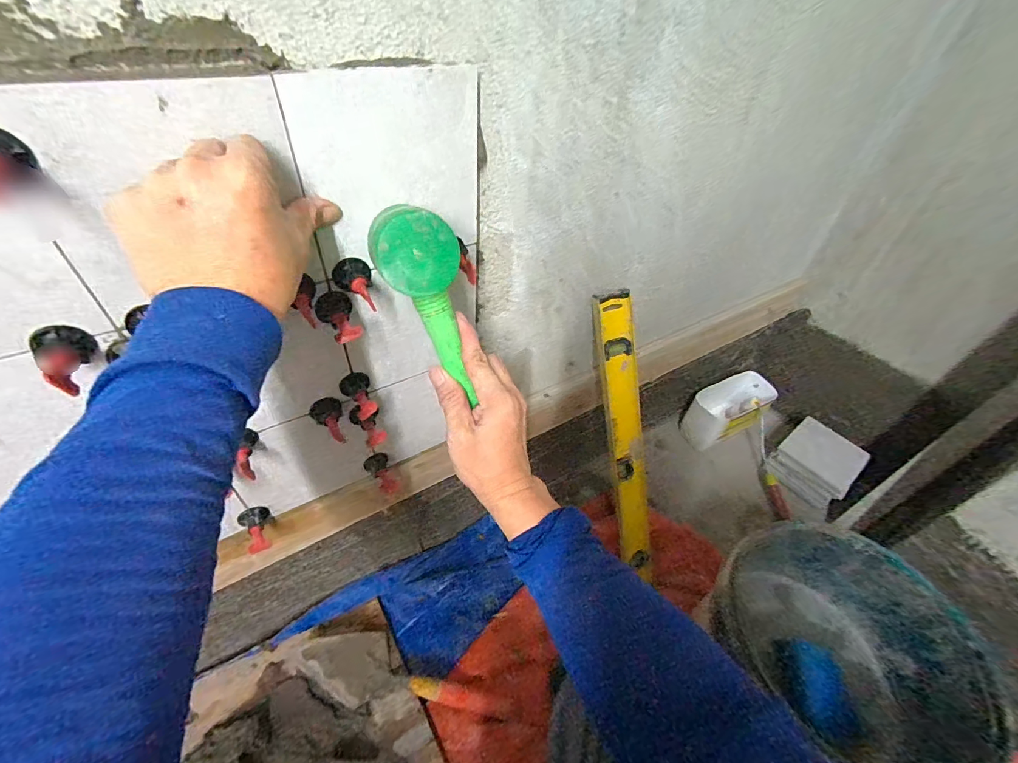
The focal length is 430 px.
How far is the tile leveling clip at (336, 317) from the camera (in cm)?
37.8
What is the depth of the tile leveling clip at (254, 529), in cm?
50.3
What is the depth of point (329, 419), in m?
0.444
